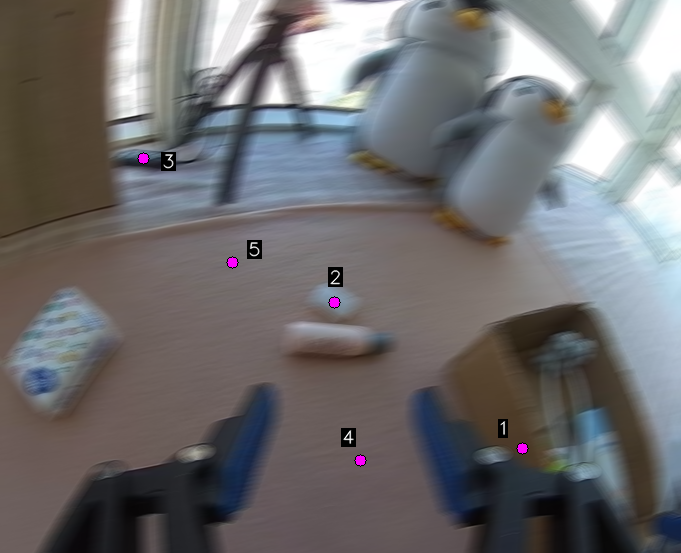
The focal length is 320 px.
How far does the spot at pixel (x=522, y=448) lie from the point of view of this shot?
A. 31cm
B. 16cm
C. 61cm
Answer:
B.
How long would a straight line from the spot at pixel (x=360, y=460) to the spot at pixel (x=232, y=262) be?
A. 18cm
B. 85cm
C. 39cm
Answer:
A.
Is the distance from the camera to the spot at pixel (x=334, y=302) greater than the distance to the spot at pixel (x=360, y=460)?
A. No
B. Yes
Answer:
B.
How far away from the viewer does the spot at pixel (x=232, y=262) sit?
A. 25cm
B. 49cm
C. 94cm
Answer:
A.
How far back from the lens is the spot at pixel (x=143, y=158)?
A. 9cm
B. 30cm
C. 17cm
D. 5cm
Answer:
B.
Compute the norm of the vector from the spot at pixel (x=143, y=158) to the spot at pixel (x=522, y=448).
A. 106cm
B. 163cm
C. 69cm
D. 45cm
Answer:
D.
